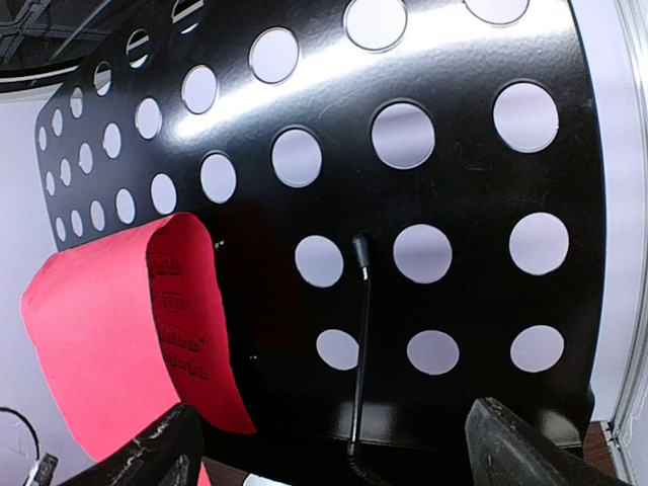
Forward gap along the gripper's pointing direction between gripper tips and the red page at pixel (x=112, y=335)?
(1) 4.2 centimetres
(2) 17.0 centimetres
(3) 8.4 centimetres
(1) 4.2 centimetres

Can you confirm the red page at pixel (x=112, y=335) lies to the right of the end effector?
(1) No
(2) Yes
(1) No

